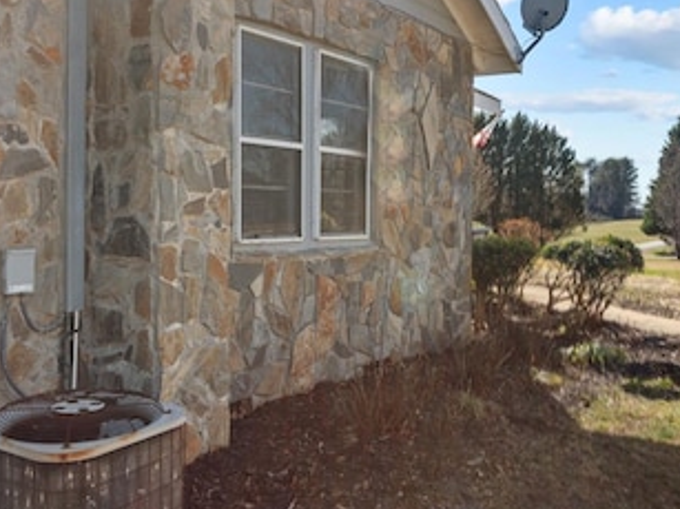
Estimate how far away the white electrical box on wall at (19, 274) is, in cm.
352.3
